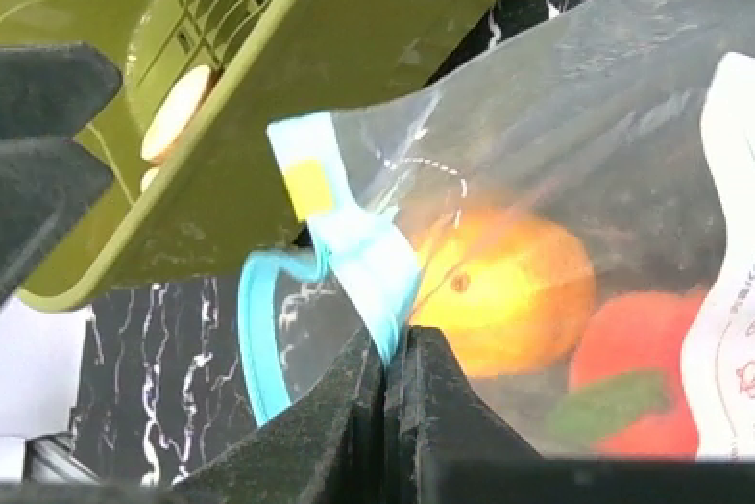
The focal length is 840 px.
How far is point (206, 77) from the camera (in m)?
0.552
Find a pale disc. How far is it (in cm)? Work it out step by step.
Pixel: (189, 81)
Edges: (146, 160), (204, 65)
Span in the image = sqrt((204 - 146)**2 + (160 - 65)**2) = 111 px
Physical span ~ 7.5 cm
Depth = focal length * physical span / span in the image = 840 * 7.5 / 111 = 56.8 cm
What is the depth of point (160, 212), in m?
0.421
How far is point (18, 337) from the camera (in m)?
0.740
